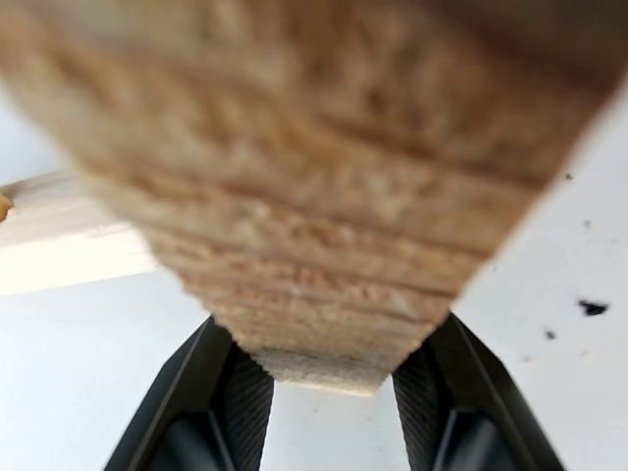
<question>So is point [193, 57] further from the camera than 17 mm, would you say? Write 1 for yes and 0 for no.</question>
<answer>1</answer>
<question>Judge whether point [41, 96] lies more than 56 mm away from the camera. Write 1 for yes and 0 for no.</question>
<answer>0</answer>
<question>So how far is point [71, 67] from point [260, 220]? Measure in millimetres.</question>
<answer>25 mm</answer>
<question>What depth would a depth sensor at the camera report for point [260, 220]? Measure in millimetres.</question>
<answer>42 mm</answer>
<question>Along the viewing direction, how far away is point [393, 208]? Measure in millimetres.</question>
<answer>39 mm</answer>
